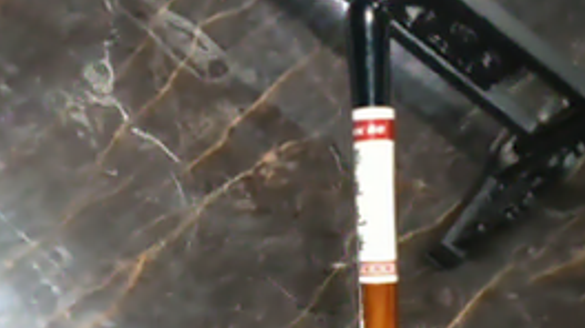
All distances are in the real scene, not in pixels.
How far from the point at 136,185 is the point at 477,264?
176 mm

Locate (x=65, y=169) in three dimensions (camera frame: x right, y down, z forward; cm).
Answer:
(-10.9, 0.2, 47.7)

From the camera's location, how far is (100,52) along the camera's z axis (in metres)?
0.50

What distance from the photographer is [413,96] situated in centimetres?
52.8

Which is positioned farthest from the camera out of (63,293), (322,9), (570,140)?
(322,9)

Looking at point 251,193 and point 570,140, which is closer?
point 570,140

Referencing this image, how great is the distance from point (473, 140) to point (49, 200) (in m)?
0.22

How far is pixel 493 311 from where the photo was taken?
0.51 metres

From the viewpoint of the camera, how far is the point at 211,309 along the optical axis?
0.47m

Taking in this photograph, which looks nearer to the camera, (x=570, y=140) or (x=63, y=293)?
(x=570, y=140)

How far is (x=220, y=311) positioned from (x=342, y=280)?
0.06 metres

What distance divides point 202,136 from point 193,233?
0.05 m

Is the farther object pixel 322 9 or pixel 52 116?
pixel 322 9

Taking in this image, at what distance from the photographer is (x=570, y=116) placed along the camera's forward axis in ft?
1.39

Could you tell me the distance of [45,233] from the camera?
1.530 ft

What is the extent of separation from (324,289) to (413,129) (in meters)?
0.10

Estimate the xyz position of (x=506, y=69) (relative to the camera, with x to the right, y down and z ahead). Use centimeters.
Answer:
(8.8, -3.8, 42.9)

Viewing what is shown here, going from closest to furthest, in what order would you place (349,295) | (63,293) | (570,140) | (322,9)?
(570,140) < (63,293) < (349,295) < (322,9)

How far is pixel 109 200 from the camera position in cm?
47.8

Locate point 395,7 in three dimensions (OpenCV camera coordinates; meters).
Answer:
(0.044, -0.067, 0.443)

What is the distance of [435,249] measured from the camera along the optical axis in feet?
1.64

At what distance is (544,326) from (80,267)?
23.3cm

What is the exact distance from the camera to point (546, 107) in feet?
1.43
